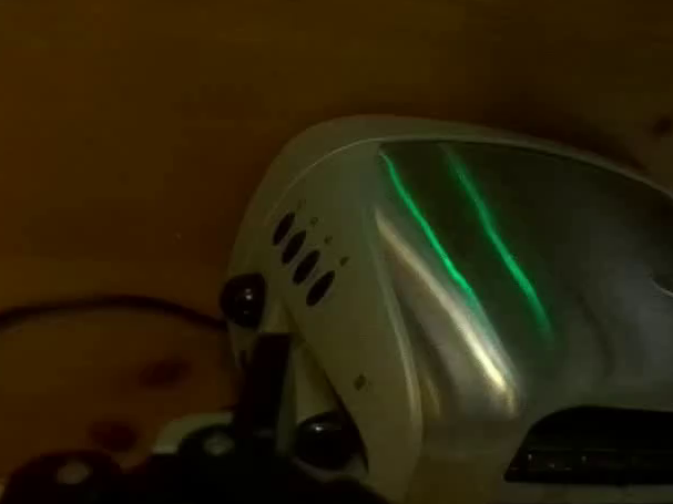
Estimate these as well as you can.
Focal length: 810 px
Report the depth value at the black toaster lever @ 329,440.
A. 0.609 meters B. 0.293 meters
B.
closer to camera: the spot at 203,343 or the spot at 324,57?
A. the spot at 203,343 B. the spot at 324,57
B.
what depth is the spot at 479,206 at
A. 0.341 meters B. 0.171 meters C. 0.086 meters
A.
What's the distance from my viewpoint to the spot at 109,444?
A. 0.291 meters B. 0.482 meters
B.
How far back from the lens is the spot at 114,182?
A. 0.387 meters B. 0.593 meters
A.
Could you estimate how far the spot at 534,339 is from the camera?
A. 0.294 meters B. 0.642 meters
A.
